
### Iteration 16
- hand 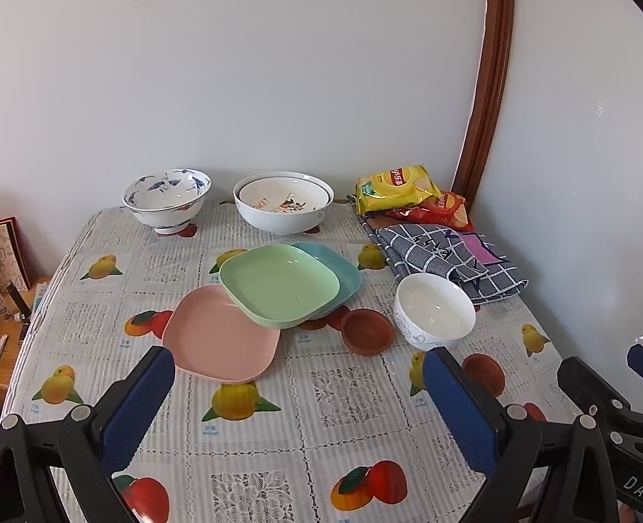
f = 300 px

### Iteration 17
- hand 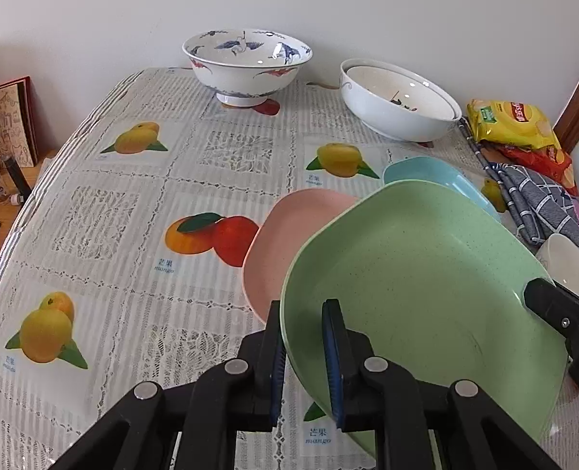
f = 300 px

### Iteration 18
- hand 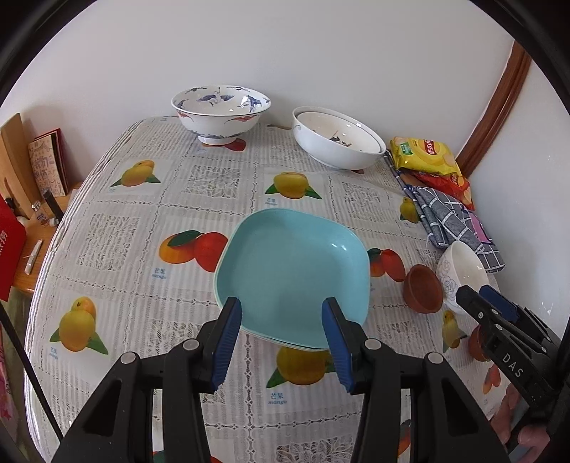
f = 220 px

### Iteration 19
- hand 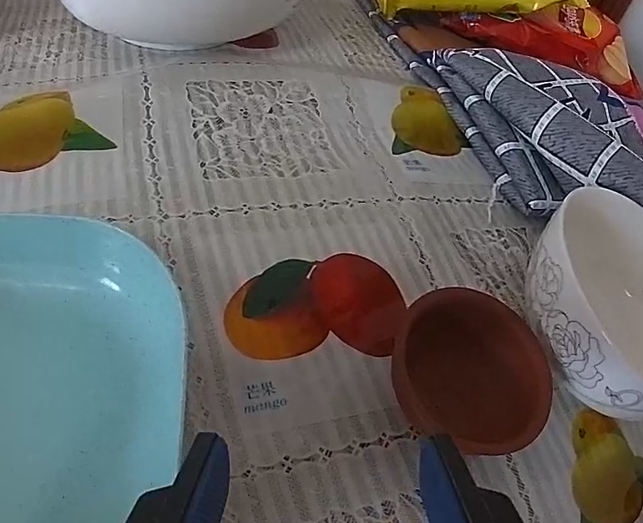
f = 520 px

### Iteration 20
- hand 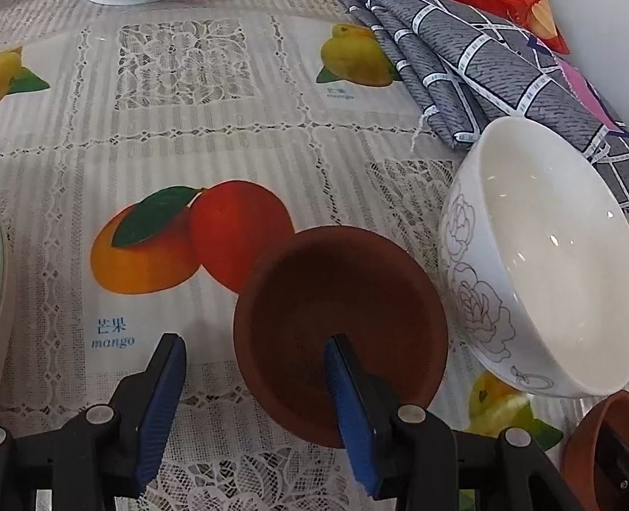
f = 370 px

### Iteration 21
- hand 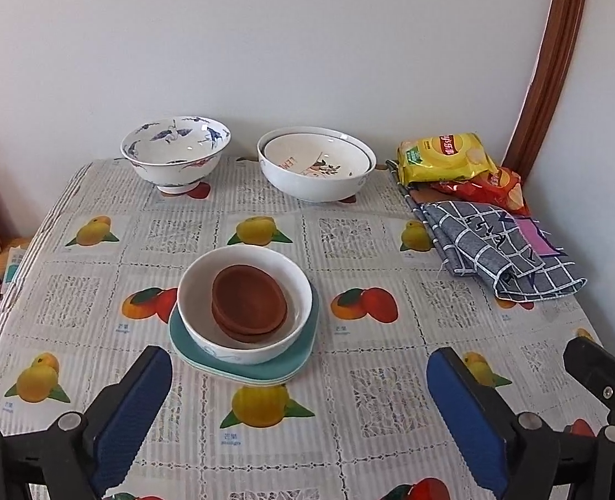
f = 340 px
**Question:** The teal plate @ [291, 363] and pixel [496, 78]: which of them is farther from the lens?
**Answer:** Pixel [496, 78].

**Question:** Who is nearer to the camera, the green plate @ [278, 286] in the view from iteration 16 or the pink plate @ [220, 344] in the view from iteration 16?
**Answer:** The pink plate.

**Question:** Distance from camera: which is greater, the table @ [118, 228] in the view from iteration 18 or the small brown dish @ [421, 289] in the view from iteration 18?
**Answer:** The small brown dish.

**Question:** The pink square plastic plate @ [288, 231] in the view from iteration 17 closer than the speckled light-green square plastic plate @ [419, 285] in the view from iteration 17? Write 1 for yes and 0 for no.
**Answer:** 0

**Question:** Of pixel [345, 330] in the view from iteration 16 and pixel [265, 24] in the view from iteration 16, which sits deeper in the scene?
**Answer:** Pixel [265, 24] in the view from iteration 16.

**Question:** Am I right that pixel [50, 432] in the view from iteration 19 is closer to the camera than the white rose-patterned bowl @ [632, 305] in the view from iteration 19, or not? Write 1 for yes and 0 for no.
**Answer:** 1

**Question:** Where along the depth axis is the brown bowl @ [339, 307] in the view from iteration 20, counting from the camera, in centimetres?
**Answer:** 13.0cm.

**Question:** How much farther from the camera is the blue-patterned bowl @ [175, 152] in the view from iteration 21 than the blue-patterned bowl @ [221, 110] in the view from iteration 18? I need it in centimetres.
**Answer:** 18.2cm.

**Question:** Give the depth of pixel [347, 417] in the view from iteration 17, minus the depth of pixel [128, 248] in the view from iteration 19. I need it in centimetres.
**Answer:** -9.8cm.

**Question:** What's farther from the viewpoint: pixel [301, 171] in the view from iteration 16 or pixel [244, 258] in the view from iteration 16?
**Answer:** Pixel [301, 171] in the view from iteration 16.

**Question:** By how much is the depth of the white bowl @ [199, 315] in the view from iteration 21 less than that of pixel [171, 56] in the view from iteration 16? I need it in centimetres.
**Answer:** 14.6cm.

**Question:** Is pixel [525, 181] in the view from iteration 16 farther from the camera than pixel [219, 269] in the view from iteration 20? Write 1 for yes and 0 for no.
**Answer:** 1

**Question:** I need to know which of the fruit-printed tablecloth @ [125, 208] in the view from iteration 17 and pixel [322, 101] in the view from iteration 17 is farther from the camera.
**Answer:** Pixel [322, 101] in the view from iteration 17.

